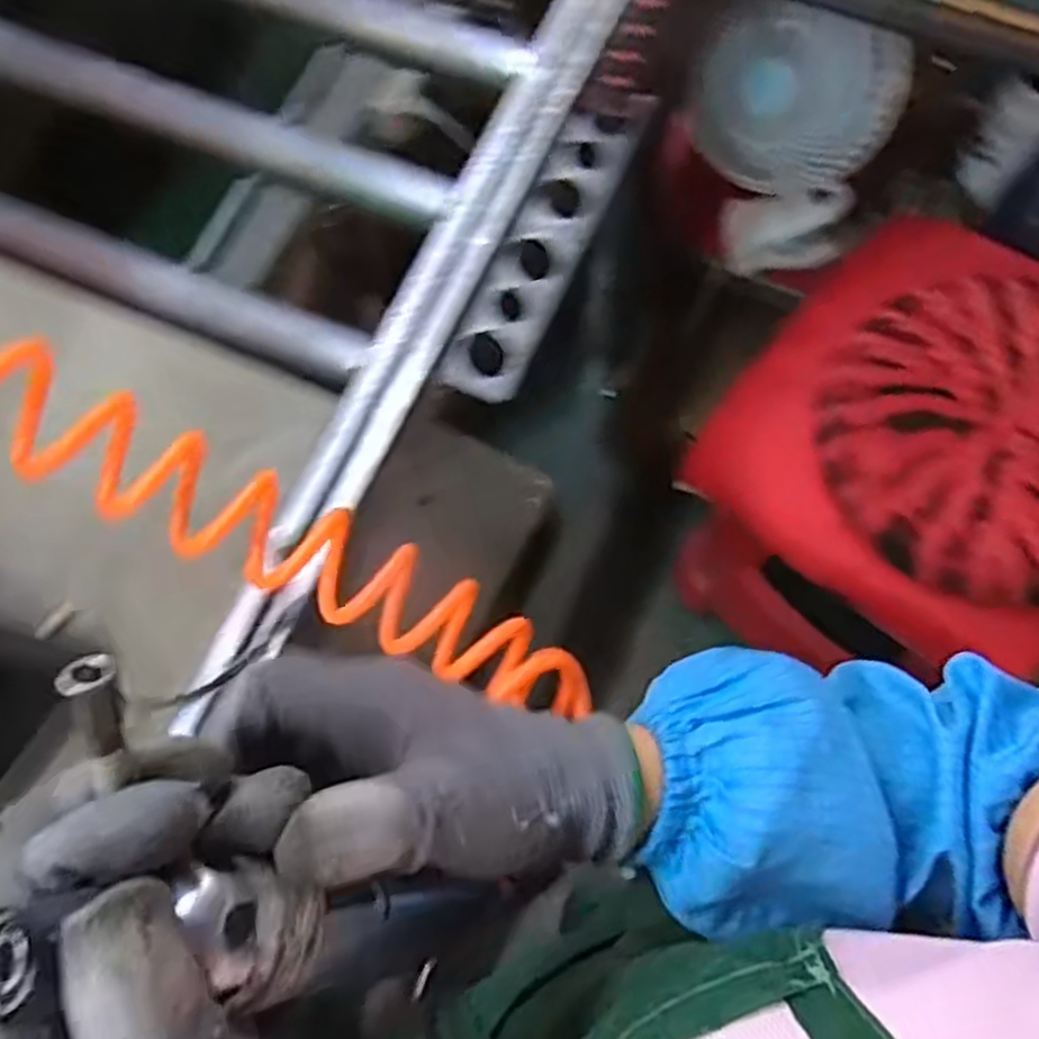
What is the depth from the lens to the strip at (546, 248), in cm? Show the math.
Edges: (632, 97), (482, 401)
True size across the line of sight ≈ 26.4 cm
Apparent size = √((632 - 482)² + (401 - 97)²) = 339 px
Focal length ≈ 870 px
Distance = focal length · true size / apparent size = 870 · 26.4 / 339 = 67.8 cm
